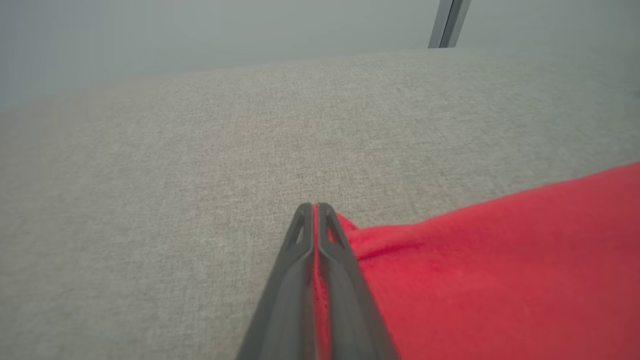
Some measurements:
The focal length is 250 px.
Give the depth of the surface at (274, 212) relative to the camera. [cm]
11.7cm
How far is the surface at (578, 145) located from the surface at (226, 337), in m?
0.198m
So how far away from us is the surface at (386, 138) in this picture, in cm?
14.8cm
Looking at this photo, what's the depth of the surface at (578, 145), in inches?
5.4in
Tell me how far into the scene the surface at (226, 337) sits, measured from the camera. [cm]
8.6cm
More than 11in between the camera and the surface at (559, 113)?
No
